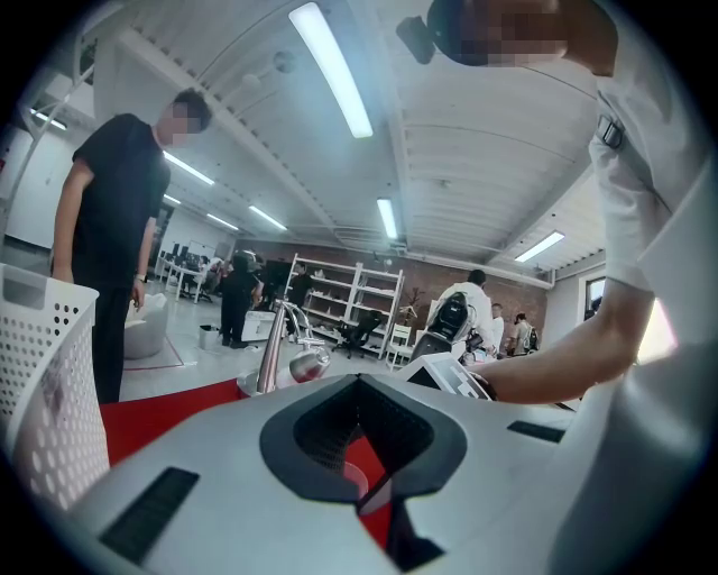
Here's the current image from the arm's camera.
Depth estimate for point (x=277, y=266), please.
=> Maybe 15.7 ft.
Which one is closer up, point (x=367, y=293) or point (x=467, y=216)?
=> Point (x=467, y=216) is in front.
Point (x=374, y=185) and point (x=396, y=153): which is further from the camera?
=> Point (x=374, y=185) lies farther out.
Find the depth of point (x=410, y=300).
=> About 13.2 ft from the camera.
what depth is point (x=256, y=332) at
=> Roughly 8.2 ft from the viewpoint.
